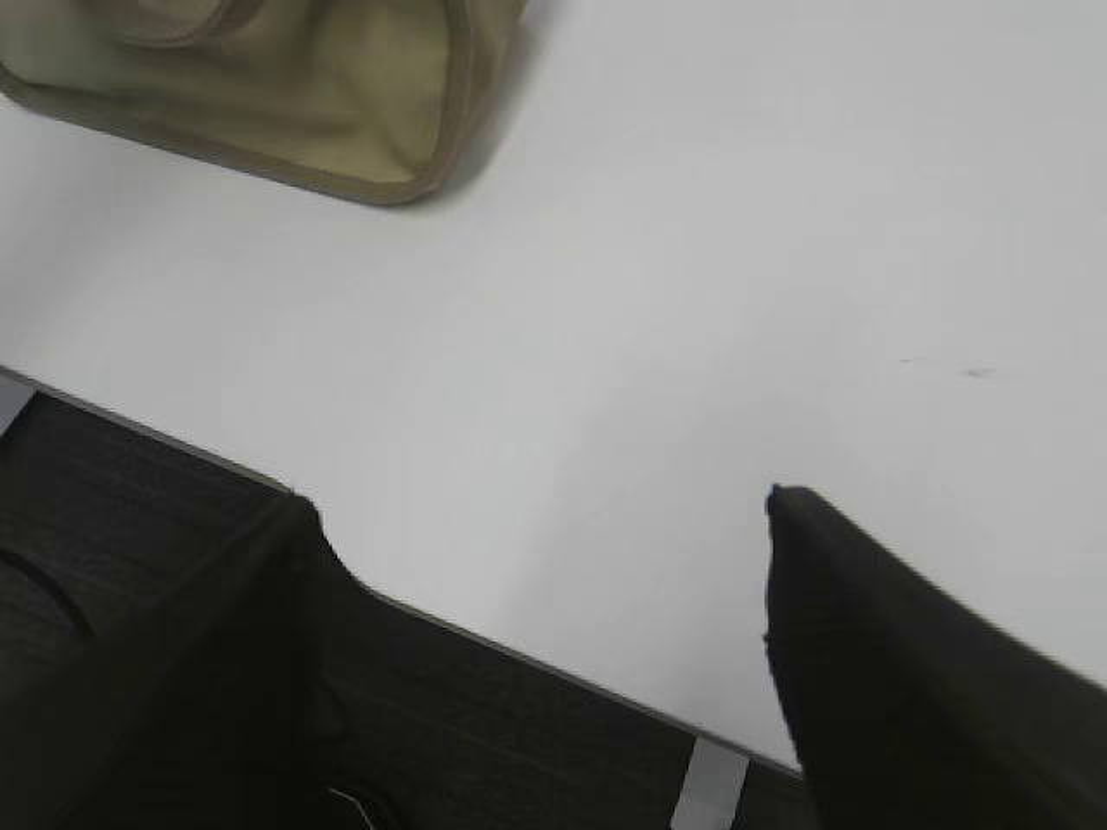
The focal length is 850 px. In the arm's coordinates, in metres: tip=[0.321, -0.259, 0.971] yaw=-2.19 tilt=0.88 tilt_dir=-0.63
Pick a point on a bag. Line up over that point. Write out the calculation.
Bag: at (351, 99)
Spot straight below the gripper: (525, 768)
Error right in the image ≈ -0.076 m
Error up in the image ≈ 0.234 m
Image right, in the arm's axes = (cos(yaw), sin(yaw)) = (cos(-2.19), sin(-2.19)) = (-0.580, -0.814)
Image up, in the arm's axes = (-sin(yaw), cos(yaw)) = (0.814, -0.580)
Move = error right × image right + error up × image up = -0.076 × (-0.580, -0.814) + 0.234 × (0.814, -0.580) = (0.235, -0.074) m
Target = tip + move = (0.321, -0.259) + (0.235, -0.074) = (0.556, -0.333) m
Distance to move = √(0.235² + (-0.074)²) = 0.246 m
Lined up already (within 0.02 m)? 0.246 ≥ 0.02, so no
